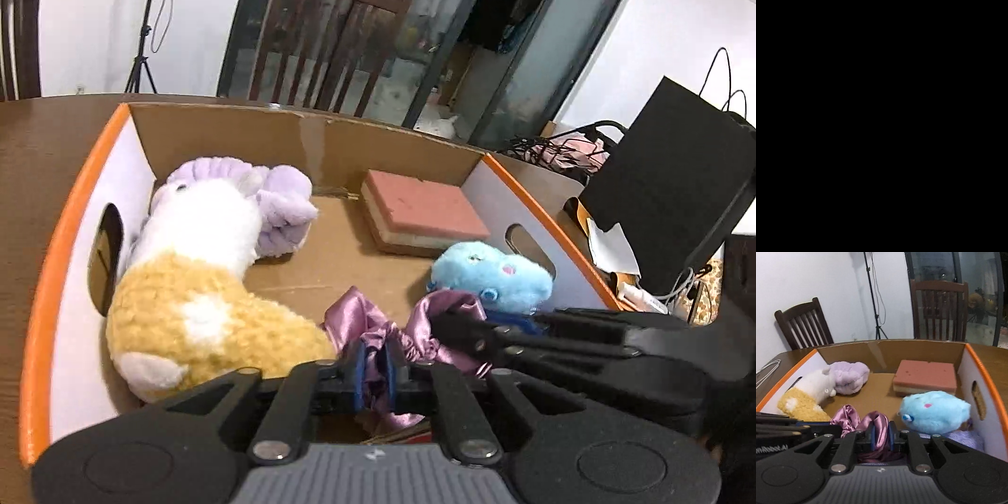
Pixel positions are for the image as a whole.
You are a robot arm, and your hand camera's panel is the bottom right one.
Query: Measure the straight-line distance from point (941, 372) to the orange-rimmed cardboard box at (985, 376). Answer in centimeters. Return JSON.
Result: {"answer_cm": 8.6}
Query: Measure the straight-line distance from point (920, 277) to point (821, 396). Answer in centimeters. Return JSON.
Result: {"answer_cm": 182.5}
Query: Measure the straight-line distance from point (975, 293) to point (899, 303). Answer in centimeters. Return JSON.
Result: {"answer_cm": 107.3}
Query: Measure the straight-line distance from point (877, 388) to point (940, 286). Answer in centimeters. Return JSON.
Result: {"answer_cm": 90.1}
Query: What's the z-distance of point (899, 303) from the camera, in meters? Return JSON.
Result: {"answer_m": 1.514}
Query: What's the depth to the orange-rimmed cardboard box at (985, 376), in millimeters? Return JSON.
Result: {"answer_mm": 146}
